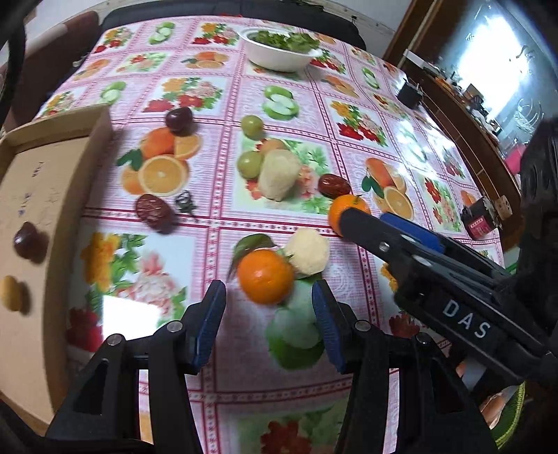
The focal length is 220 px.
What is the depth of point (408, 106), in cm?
38.8
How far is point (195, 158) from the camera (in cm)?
17.8
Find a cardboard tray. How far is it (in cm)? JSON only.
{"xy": [101, 140], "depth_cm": 14.4}
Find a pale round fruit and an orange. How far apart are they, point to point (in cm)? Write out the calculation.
Pale round fruit: pixel (307, 255), depth ≈ 13.1 cm
Orange: pixel (265, 276), depth ≈ 11.5 cm
Difference in the image plane ≈ 2.7 cm
Depth difference = 13.1 − 11.5 = 1.6 cm
Total distance = √(difference in the image plane² + depth difference²) = √(2.7² + 1.6²) = 3.1 cm
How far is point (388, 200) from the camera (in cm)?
20.9
